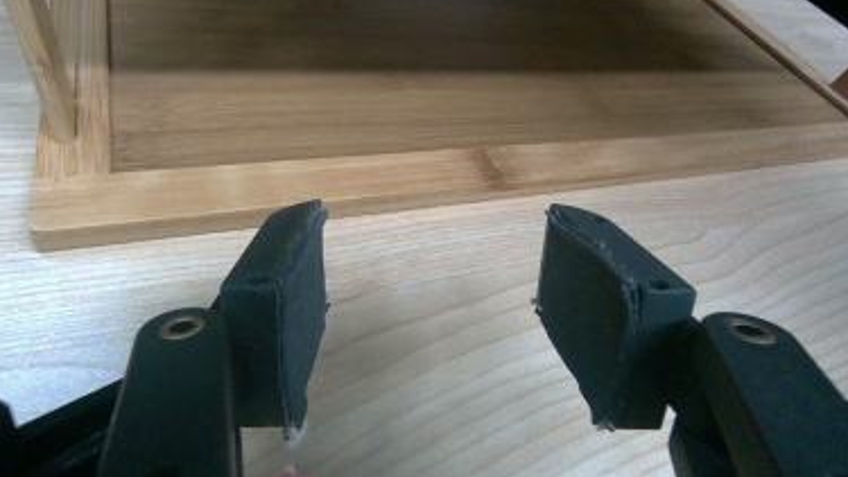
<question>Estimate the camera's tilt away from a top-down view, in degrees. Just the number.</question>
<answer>41</answer>
